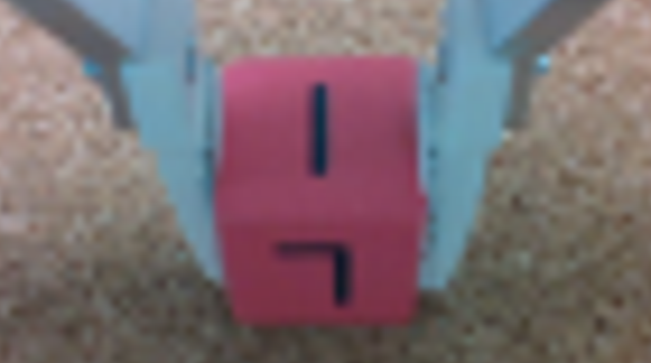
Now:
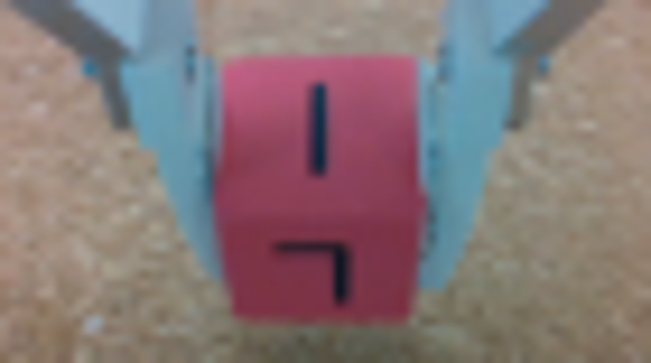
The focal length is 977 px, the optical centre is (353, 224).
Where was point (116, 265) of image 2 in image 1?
hidden
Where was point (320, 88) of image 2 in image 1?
moved
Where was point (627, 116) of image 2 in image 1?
out of view
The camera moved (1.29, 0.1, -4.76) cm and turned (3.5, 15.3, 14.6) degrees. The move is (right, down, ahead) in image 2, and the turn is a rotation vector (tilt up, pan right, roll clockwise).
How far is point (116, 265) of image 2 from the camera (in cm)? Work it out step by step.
In image 1: hidden, so can't triangulate
Depth ≈ 24.2 cm
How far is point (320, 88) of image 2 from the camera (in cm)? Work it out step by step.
In image 1: it moved, so can't triangulate
Depth ≈ 17.2 cm
